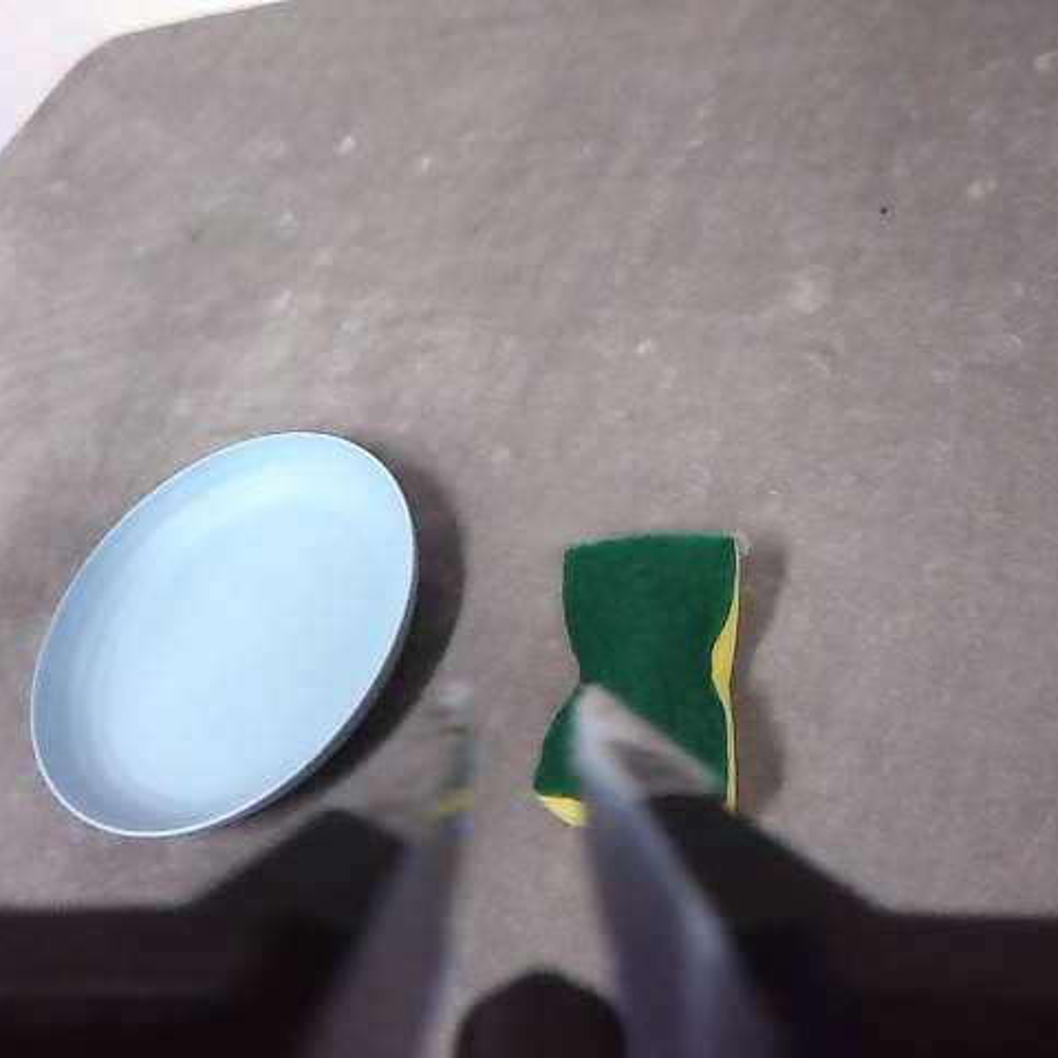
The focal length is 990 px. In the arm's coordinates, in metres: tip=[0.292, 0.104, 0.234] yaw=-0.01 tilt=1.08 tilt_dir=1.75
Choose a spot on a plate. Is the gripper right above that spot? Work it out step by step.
Plate: at (223, 640)
Where the gripper would land: (769, 1053)
Gap right in the image ≈ -0.226 m
Gap up in the image ≈ 0.187 m
Image right, in the arm's axes = (cos(yaw), sin(yaw)) = (cos(-0.01), sin(-0.01)) = (1.000, -0.010)
Image up, in the arm's axes = (-sin(yaw), cos(yaw)) = (0.010, 1.000)
Move = gap right × image right + gap up × image up = -0.226 × (1.000, -0.010) + 0.187 × (0.010, 1.000) = (-0.224, 0.189) m
Goal = tip + move = (0.292, 0.104) + (-0.224, 0.189) = (0.068, 0.293) m
Distance to move = √((-0.224)² + 0.189²) = 0.293 m
Lined up (within 0.02 m)? 0.293 ≥ 0.02, so no
